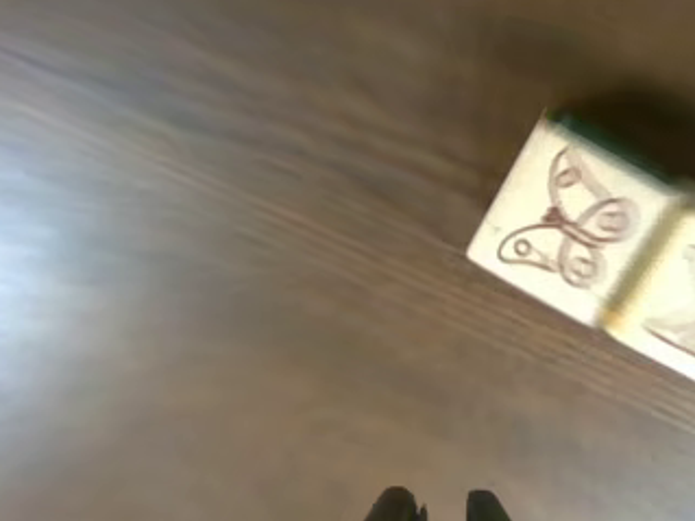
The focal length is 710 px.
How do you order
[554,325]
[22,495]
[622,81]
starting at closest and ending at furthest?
[622,81] → [554,325] → [22,495]

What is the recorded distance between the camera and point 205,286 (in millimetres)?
194

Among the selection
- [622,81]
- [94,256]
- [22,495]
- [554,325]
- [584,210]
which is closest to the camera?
[584,210]

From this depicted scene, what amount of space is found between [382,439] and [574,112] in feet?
0.324

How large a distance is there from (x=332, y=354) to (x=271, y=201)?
0.140ft

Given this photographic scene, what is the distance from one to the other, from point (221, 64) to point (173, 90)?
1.5 cm

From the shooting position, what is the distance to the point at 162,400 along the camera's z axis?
0.209m

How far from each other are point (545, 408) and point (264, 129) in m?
0.098

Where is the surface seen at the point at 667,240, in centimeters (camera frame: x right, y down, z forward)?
(5.8, -0.4, 12.3)

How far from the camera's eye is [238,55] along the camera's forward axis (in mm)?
172

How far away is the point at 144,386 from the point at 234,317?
0.124ft

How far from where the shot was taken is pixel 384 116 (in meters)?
0.165

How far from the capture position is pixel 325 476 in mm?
200

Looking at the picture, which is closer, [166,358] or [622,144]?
[622,144]

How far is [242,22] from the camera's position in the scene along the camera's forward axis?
0.557ft

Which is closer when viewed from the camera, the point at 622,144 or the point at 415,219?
the point at 622,144

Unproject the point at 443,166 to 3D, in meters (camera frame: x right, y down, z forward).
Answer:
(0.023, -0.022, 0.164)

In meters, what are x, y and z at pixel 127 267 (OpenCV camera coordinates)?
(-0.058, 0.002, 0.199)

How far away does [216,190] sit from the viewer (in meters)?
0.184

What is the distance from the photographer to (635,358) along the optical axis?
0.535 ft

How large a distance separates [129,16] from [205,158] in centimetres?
3.8

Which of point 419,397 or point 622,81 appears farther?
point 419,397

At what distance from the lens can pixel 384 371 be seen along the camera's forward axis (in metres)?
0.185
